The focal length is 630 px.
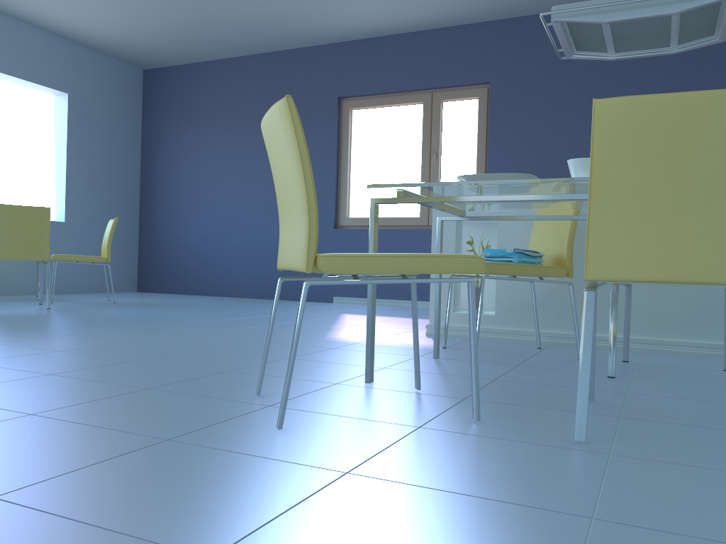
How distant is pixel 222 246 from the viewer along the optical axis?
6.58m

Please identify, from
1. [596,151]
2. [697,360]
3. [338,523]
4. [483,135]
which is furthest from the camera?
[483,135]

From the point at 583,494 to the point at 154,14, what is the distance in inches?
221

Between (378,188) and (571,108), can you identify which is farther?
(571,108)

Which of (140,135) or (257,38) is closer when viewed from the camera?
(257,38)

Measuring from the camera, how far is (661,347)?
9.23 feet

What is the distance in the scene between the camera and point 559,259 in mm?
2573

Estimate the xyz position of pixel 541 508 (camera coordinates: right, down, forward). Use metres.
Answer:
(0.26, 0.35, 0.92)

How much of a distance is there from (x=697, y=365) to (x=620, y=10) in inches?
65.2

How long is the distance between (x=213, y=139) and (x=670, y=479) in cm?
621

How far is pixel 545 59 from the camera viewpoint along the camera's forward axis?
5194 millimetres

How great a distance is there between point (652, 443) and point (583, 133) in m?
4.21

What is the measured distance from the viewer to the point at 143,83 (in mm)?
7064

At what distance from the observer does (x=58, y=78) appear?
609 cm

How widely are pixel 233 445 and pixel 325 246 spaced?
16.1 ft

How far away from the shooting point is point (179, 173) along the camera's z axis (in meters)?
6.83

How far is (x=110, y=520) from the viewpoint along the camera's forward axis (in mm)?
832

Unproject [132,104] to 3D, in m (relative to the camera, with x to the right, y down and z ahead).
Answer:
(-2.55, -1.85, 6.94)

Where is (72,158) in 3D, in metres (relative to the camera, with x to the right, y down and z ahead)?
(-2.89, -1.13, 6.26)

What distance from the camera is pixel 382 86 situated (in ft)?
19.1

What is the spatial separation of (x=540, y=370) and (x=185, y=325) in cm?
202

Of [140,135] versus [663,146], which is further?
[140,135]

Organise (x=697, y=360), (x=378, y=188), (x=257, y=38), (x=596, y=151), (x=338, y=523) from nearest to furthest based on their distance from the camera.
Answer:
(x=338, y=523) → (x=596, y=151) → (x=378, y=188) → (x=697, y=360) → (x=257, y=38)
